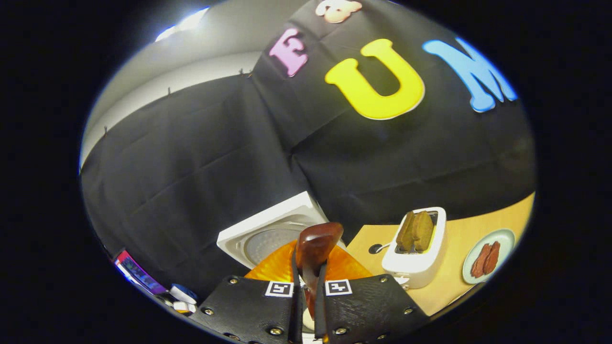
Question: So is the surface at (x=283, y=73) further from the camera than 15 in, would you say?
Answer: Yes

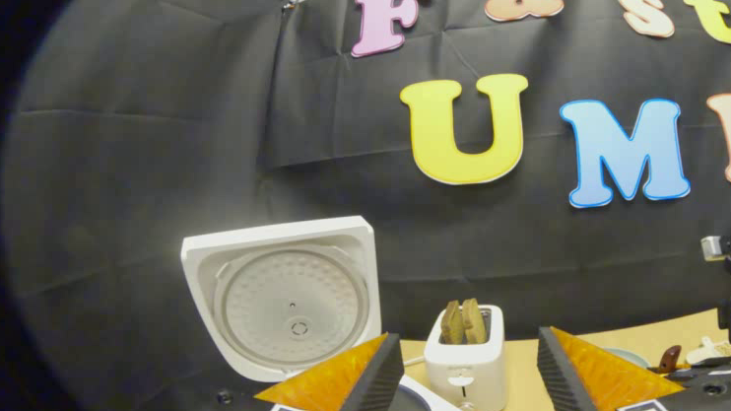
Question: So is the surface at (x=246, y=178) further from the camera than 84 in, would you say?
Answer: No

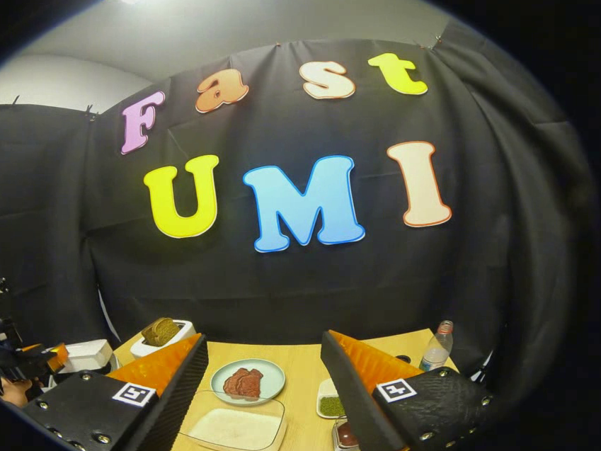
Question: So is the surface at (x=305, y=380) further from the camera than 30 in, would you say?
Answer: No

